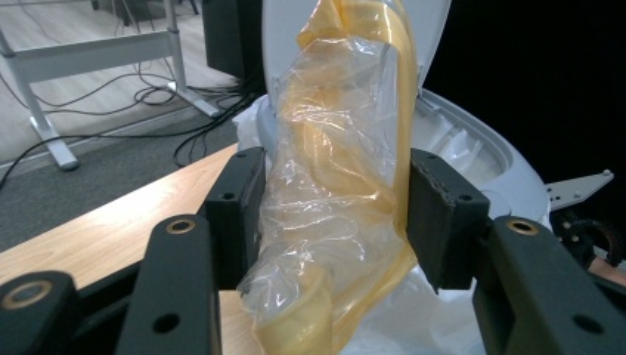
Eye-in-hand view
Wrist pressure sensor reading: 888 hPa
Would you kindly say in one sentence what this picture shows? A black gripper is holding a crumpled clear and yellow plastic wrapper in front of an open white bin, with cables on the floor behind.
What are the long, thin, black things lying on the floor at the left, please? Black cables
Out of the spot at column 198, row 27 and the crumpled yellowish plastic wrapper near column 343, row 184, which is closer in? the crumpled yellowish plastic wrapper near column 343, row 184
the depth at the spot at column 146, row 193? roughly 50.9 centimeters
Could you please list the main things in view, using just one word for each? Wrapper, gripper, bin, cables, carpet
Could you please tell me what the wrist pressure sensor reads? The wrist pressure sensor reads 888 hPa.
